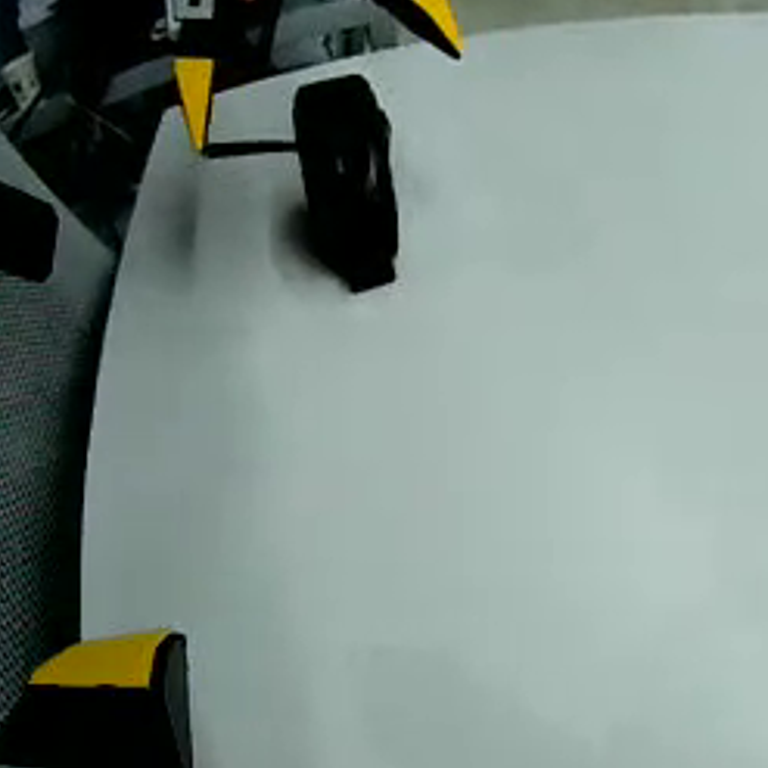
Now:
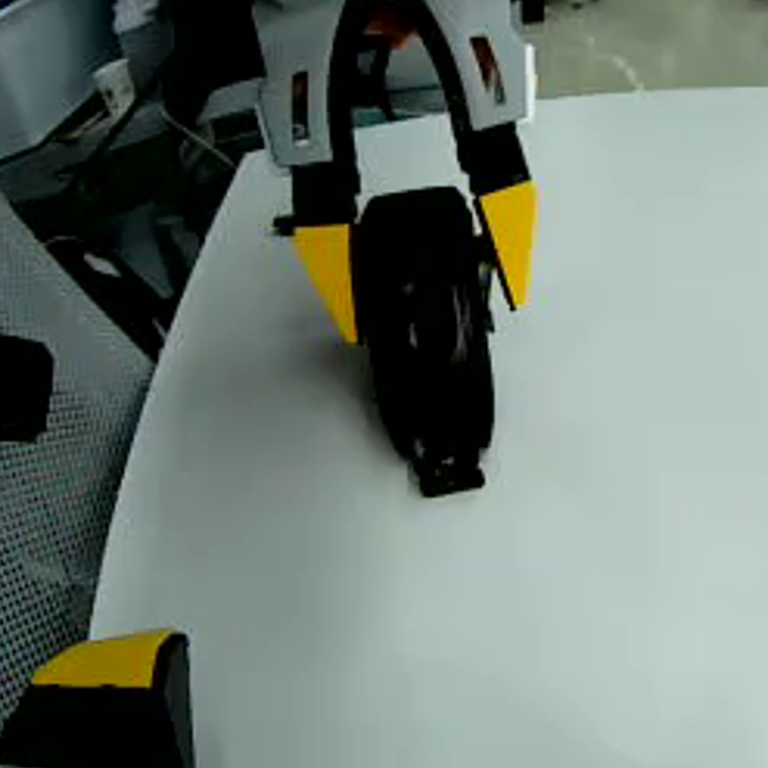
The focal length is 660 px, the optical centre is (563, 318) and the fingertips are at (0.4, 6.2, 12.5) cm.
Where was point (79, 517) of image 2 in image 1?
[50, 421]
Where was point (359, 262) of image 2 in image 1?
[299, 120]
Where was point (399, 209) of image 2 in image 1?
[322, 92]
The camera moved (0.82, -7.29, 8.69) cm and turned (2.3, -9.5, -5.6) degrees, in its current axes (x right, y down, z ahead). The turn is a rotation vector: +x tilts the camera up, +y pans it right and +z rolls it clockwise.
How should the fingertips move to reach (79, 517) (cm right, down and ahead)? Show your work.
In image 1: (50, 421)
Lens distortion: too large to triangulate
Estimated depth: about 23.4 cm
Right of the camera: about -22.4 cm
Down from the camera: about 9.2 cm
Offset = (right, down, depth) - fingertips = (-22.4, 9.2, 23.4) - (0.4, 6.2, 12.5) = (-22.8, 3.0, 10.9) cm
Between the fingers? no
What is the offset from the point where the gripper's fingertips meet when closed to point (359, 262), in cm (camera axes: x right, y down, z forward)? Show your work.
In image 1: (299, 120)
Lens distortion: too large to triangulate
Estimated depth: about 22.8 cm
Right of the camera: about -7.3 cm
Down from the camera: about -2.0 cm
Offset = (right, down, depth) - fingertips = (-7.3, -2.0, 22.8) - (0.4, 6.2, 12.5) = (-7.7, -8.2, 10.3) cm
Between the fingers? no
